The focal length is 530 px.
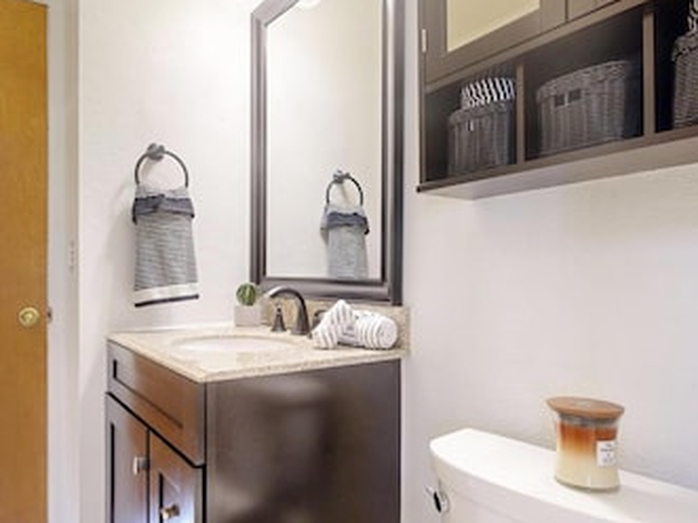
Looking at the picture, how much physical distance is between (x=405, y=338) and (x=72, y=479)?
46.9 inches

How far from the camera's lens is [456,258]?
125 cm

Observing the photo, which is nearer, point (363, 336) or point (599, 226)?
point (599, 226)

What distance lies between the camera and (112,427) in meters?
1.53

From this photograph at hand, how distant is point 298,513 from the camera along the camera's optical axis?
1.13 meters

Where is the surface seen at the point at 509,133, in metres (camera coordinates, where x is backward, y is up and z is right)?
(-1.03, 0.23, 0.29)

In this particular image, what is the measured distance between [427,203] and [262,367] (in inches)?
22.3

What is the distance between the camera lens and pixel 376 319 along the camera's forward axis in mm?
1337

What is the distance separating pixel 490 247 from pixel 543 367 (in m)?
0.27

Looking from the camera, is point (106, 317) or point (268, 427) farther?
point (106, 317)

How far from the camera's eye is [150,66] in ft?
5.63

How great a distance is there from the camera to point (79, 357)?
156 cm

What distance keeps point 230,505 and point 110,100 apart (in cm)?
129

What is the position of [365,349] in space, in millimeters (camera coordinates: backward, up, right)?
(-1324, -219, 34)

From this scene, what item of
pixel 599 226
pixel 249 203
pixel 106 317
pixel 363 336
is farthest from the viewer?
pixel 249 203

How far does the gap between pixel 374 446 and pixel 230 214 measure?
0.99 meters

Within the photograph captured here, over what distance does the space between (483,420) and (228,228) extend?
1.12 m

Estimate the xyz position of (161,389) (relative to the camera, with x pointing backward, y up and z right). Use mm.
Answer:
(-1182, -299, -442)

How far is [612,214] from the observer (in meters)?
0.98

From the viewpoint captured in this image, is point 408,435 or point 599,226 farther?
point 408,435

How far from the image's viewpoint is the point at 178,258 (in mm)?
1630

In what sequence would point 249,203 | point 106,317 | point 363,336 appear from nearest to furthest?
point 363,336 → point 106,317 → point 249,203

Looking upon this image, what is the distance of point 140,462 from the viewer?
1.28m
